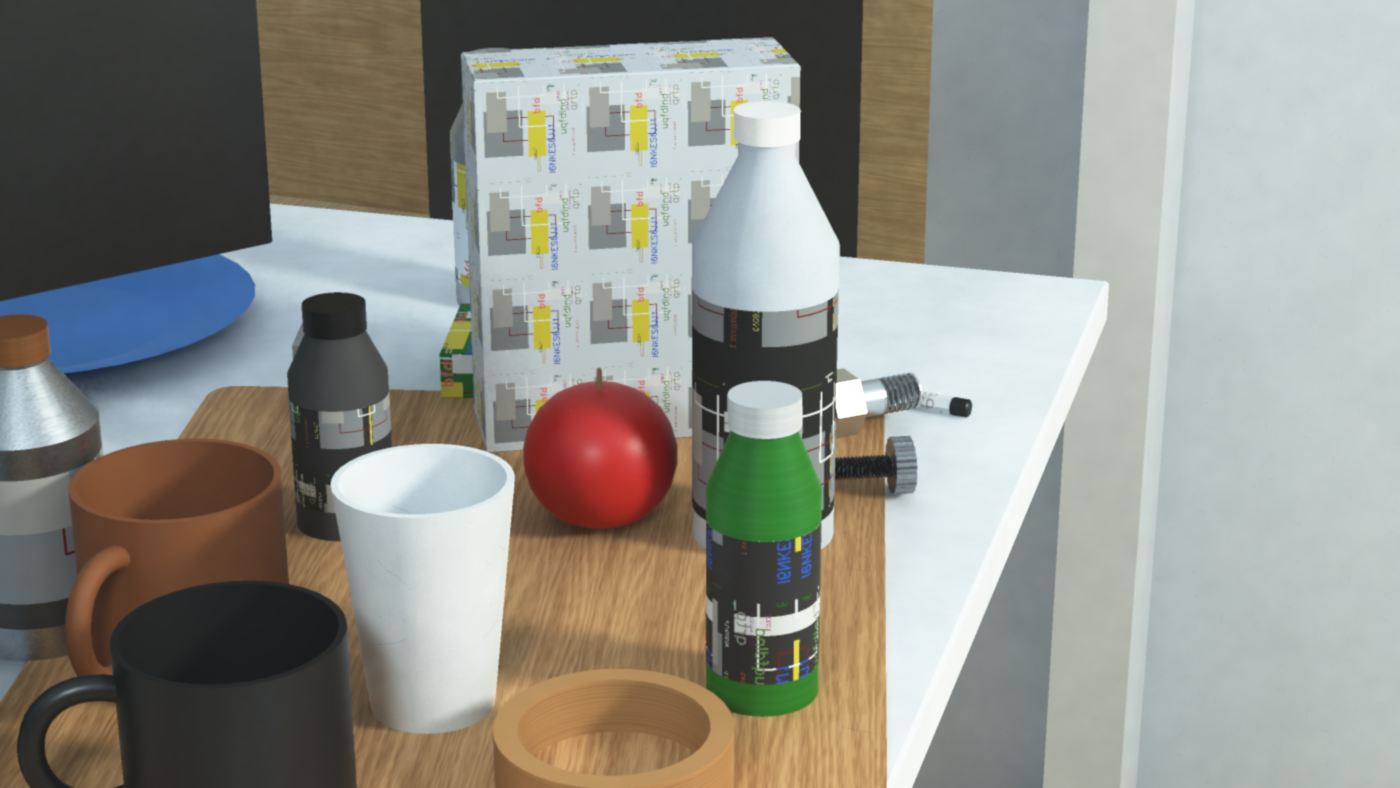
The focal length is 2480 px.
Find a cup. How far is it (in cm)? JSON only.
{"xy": [427, 579], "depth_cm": 97.8}
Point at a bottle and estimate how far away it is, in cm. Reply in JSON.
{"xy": [763, 557], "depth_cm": 99.8}
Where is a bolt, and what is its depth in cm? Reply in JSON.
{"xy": [872, 398], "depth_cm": 130.2}
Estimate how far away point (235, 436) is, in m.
1.30
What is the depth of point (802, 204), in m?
1.12
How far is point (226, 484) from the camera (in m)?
1.08
